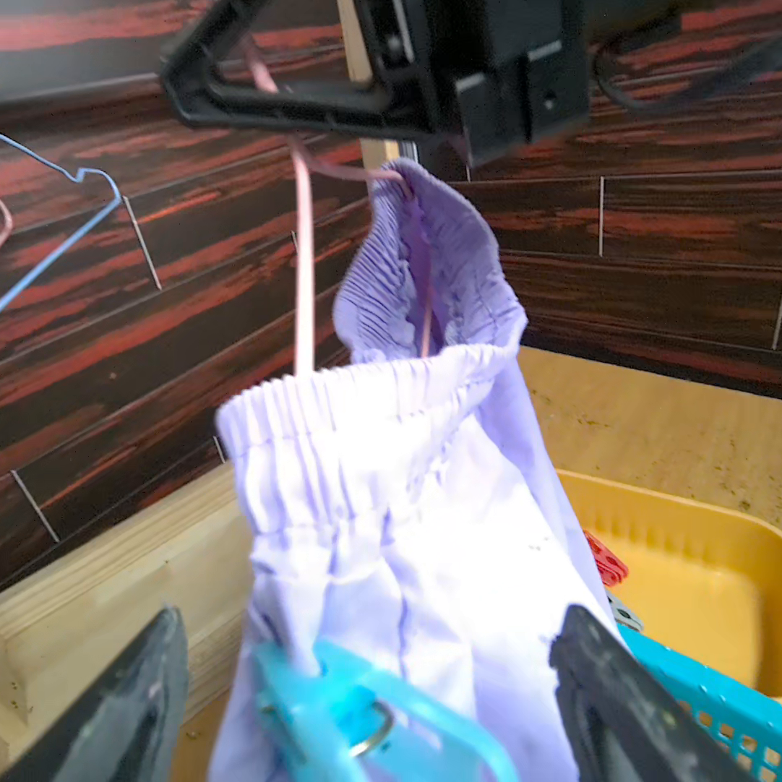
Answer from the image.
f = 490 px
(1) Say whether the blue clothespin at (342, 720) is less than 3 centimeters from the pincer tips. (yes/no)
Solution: yes
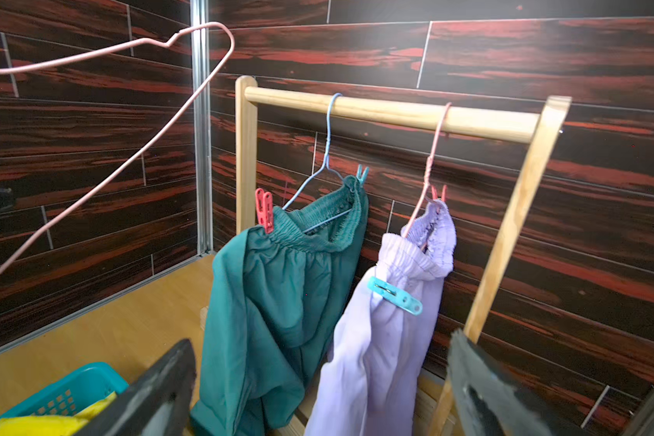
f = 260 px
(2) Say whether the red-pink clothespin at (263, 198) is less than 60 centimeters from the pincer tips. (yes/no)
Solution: yes
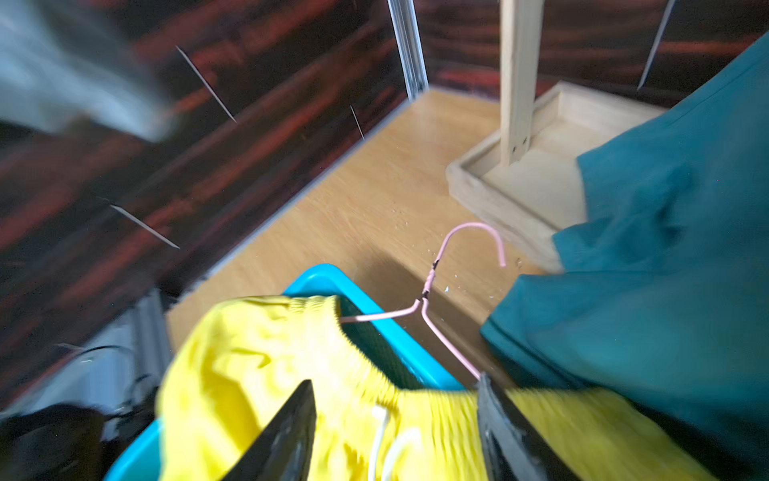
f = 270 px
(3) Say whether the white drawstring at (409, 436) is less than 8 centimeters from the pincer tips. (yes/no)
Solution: no
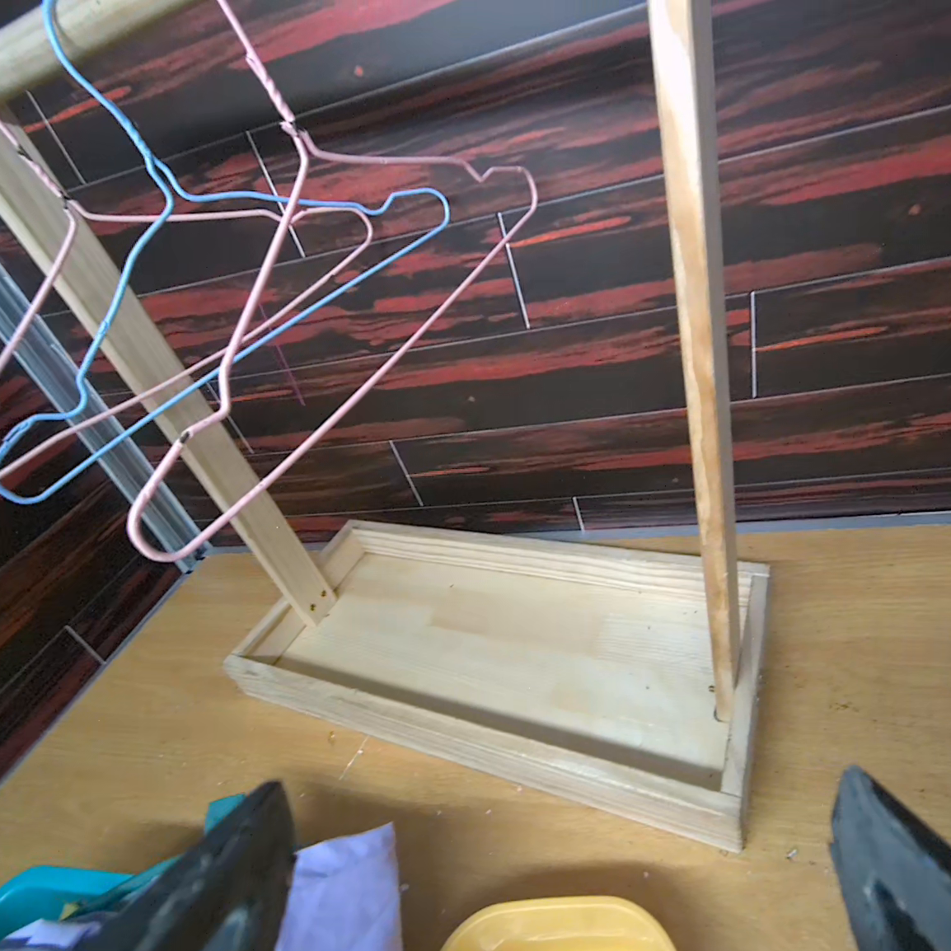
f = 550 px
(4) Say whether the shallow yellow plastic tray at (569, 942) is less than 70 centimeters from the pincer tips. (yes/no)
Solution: yes
